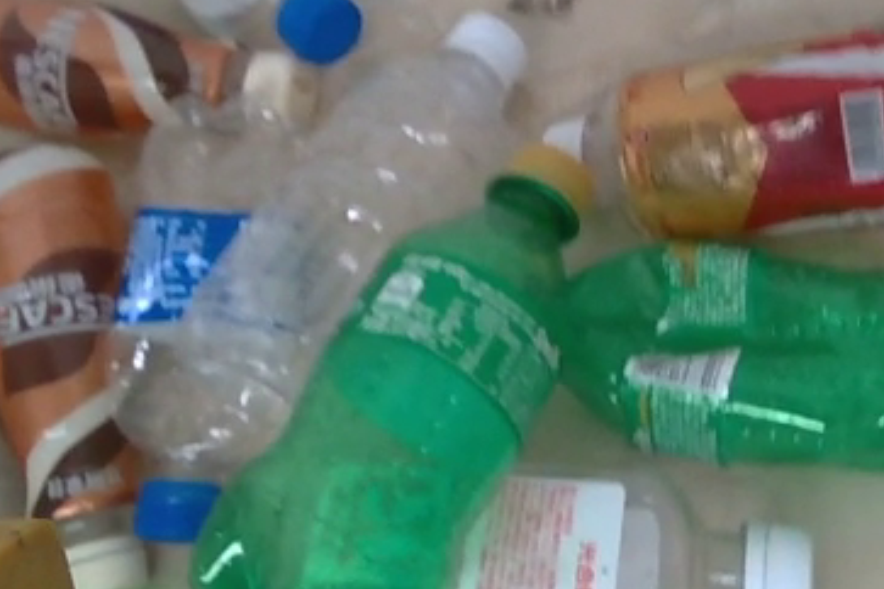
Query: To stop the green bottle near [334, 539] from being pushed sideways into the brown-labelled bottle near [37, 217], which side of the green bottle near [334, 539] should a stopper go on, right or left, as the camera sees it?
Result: Left.
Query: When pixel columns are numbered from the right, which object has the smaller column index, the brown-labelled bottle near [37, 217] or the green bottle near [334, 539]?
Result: The green bottle.
